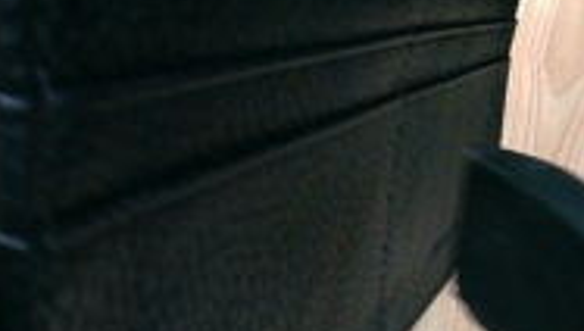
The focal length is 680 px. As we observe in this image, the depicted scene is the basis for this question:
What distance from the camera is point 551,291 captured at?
8.5 cm

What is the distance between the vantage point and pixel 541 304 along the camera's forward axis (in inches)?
3.43

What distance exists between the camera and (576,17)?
1.370ft

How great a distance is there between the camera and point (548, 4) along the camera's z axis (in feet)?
1.375
